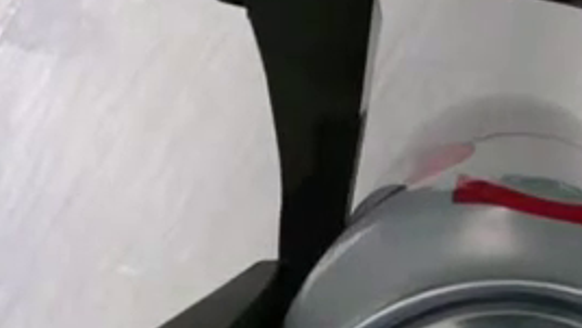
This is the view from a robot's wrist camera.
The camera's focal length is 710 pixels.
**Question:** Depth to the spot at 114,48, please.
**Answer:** Looks like 307mm.

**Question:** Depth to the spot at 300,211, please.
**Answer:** Looks like 110mm.

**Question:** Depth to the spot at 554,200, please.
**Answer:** Looks like 81mm.

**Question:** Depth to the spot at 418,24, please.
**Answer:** Looks like 279mm.

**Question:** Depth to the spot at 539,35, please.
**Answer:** Looks like 266mm.

